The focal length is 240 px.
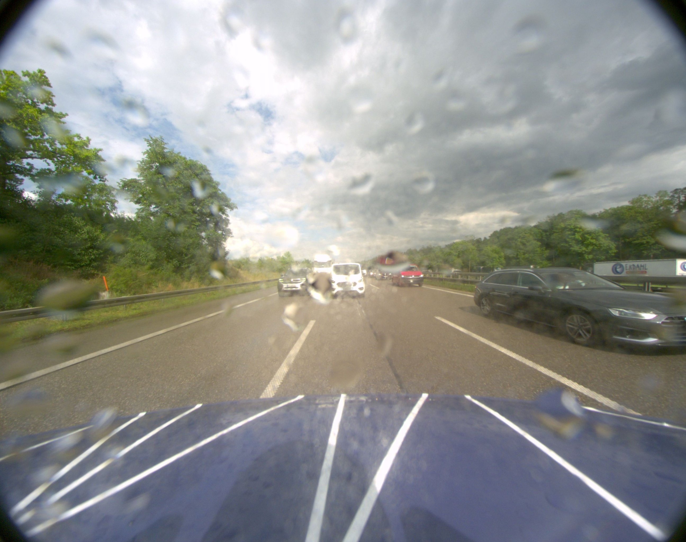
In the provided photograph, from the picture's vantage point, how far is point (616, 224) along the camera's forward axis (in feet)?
210

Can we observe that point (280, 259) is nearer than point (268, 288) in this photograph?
No

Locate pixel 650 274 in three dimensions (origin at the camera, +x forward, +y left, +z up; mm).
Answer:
(40161, -50990, -149)

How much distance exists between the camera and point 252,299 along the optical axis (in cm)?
1469

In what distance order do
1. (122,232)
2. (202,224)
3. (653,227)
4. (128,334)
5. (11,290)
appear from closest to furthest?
(128,334), (11,290), (122,232), (202,224), (653,227)

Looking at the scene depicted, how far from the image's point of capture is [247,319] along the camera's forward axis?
8.64 metres

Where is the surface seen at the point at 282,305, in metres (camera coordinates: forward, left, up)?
(11.76, 3.00, -1.56)

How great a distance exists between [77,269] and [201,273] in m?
8.51

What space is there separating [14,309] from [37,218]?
627cm

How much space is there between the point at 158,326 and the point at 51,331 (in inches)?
98.4

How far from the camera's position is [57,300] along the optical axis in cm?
990

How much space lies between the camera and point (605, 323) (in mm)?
4212

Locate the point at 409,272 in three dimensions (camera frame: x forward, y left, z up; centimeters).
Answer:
(2037, -554, 10)

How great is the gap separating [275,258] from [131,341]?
208ft

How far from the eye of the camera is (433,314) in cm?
854

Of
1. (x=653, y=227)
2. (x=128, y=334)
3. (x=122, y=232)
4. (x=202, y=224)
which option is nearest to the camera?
(x=128, y=334)

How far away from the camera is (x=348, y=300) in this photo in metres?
13.4

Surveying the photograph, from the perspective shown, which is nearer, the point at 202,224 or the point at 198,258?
the point at 198,258

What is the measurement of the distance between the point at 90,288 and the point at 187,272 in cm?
719

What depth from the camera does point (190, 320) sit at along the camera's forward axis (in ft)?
28.7

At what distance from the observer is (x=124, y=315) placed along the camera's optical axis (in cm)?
928

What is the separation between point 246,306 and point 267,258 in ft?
163

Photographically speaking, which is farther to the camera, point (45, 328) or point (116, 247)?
point (116, 247)
